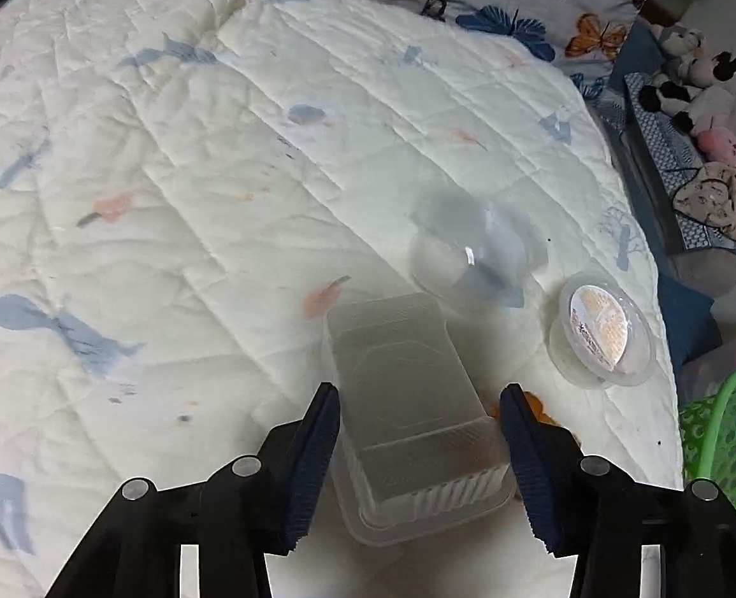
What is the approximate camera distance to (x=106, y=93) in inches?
7.35

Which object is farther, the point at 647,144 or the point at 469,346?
the point at 647,144

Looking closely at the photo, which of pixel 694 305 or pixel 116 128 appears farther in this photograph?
pixel 694 305

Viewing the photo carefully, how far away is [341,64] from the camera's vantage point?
0.848 ft

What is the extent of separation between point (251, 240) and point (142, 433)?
103 mm

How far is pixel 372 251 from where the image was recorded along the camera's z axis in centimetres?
19.9

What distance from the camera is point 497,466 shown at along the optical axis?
0.110 meters

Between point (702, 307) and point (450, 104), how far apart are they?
0.952 metres

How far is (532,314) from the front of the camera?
210 millimetres

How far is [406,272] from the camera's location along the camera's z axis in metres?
0.199

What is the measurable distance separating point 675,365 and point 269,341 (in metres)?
0.853

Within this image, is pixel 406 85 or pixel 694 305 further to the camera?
pixel 694 305

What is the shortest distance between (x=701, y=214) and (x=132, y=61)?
1043 millimetres

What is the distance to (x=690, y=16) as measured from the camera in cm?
78.9

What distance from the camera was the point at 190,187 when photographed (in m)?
0.186

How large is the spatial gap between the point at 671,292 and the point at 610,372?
0.811 m

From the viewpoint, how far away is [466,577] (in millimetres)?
142

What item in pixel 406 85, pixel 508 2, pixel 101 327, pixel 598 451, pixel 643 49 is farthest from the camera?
pixel 643 49

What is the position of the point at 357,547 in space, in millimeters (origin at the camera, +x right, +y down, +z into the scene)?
(-7, 103, 141)

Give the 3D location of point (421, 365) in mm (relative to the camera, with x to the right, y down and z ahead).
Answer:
(19, 25, 142)

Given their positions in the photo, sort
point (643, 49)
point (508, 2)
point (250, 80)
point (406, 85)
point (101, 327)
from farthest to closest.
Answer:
point (643, 49), point (508, 2), point (406, 85), point (250, 80), point (101, 327)

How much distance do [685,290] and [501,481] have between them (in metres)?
0.987

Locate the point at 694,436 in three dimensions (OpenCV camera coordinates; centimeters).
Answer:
(25.9, 11.5, 22.1)
